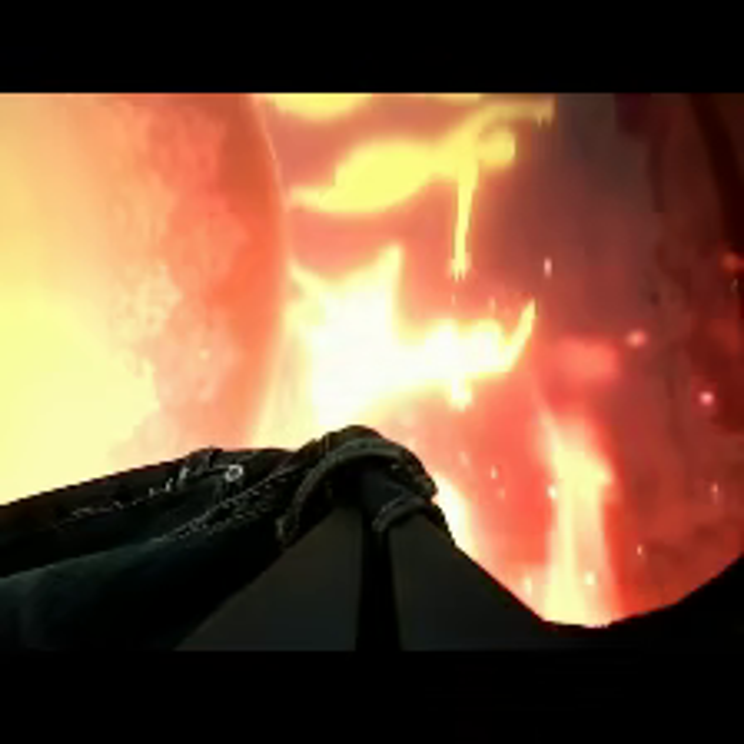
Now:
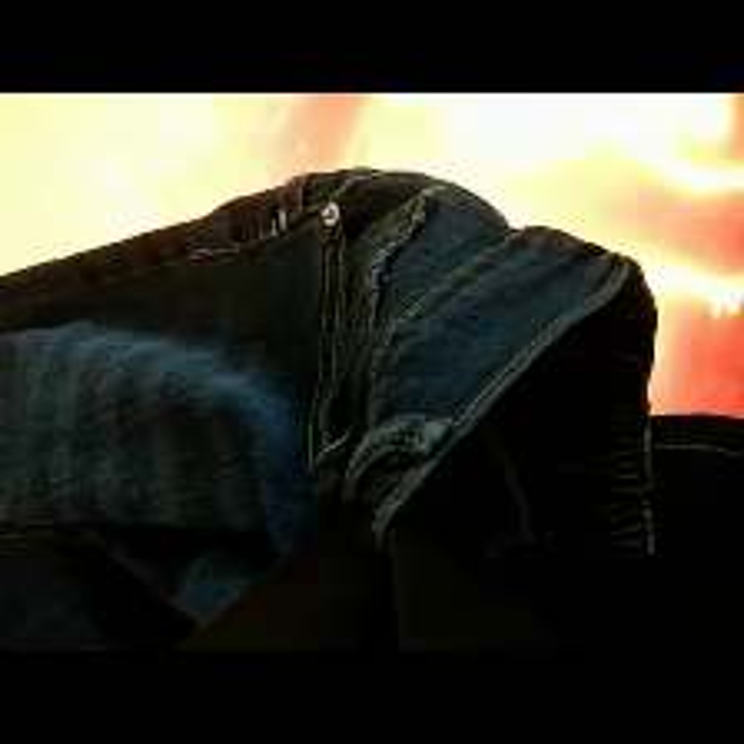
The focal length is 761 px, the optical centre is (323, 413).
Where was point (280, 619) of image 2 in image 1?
on the gripper
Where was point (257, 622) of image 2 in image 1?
on the gripper
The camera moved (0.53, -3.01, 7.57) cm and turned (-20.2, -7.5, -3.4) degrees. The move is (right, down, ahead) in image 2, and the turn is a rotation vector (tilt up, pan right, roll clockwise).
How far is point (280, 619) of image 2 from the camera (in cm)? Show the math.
Match in image 1: it moves with the camera, so can't triangulate
Depth ≈ 11.1 cm
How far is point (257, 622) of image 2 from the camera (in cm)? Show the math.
Match in image 1: it moves with the camera, so can't triangulate
Depth ≈ 11.0 cm
